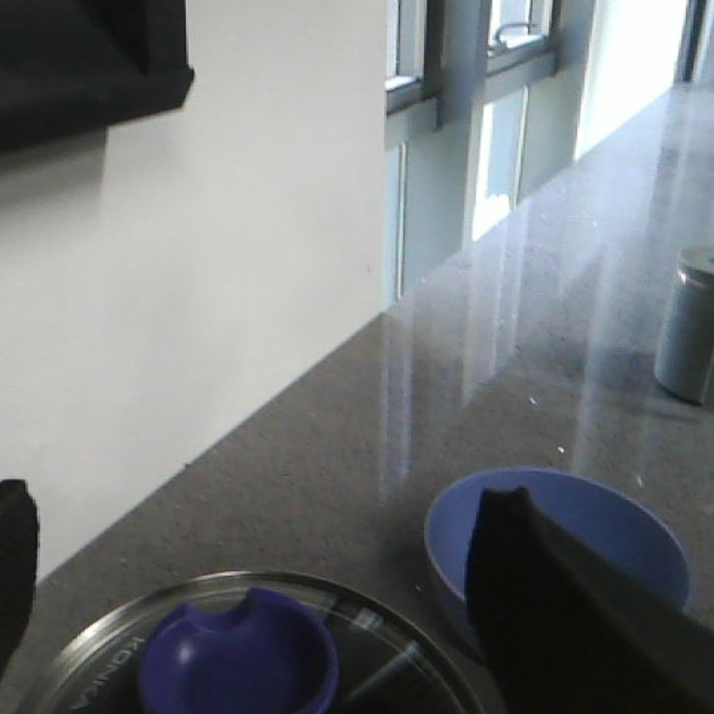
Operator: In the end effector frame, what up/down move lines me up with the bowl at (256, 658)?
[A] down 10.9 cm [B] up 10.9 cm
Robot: A
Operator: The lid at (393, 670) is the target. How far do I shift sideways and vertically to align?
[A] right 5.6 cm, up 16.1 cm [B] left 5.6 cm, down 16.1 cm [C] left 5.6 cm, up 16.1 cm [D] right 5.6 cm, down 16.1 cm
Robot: D
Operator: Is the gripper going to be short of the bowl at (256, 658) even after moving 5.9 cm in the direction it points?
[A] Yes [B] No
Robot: A
